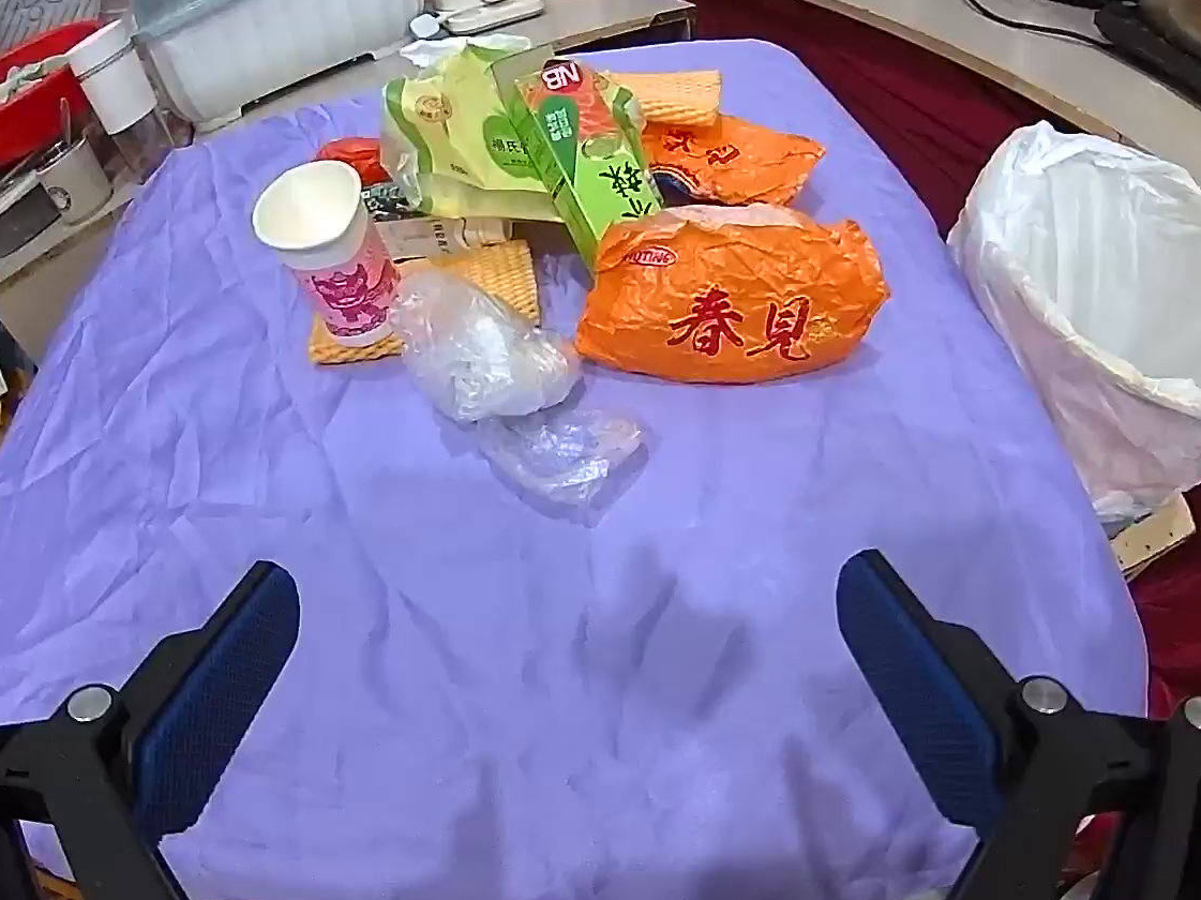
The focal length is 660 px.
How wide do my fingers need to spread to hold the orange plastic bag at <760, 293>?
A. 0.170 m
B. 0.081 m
B
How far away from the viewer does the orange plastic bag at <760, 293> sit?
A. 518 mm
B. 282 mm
B
